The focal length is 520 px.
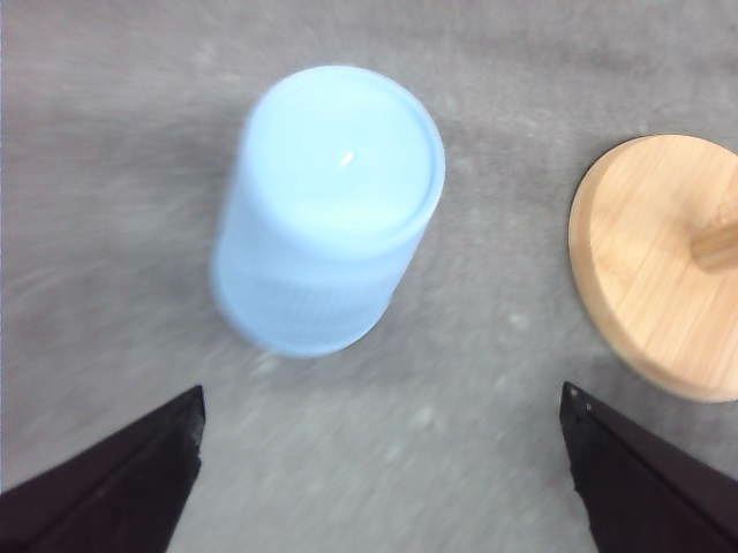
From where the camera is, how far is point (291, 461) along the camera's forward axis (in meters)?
0.226

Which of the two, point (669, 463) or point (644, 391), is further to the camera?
point (644, 391)

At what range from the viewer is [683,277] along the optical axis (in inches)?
11.17

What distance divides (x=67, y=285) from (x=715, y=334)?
12.47 inches

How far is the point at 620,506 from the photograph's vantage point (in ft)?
0.326

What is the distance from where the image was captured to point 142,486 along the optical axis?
0.096 metres

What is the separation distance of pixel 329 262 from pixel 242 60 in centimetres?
17.3

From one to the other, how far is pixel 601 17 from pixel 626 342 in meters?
0.212

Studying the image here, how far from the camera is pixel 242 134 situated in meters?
0.259

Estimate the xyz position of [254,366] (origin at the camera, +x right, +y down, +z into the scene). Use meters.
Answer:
(-0.057, 0.041, 0.233)

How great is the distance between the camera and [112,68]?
0.253m

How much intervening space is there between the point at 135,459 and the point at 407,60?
259 mm

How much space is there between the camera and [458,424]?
247mm

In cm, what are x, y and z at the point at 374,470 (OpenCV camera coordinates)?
(-0.4, 8.7, 23.3)

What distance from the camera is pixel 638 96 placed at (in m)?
0.328

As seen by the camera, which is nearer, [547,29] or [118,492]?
[118,492]

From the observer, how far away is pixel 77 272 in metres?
0.226

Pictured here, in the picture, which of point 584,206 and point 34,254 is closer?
point 34,254

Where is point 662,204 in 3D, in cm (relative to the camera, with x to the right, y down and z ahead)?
(15.5, -4.0, 29.3)

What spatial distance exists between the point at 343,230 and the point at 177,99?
0.538 ft

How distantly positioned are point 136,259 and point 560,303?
0.208m

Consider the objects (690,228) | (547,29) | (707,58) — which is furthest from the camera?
(707,58)

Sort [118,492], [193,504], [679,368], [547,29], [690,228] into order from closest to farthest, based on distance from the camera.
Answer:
[118,492] < [193,504] < [679,368] < [690,228] < [547,29]
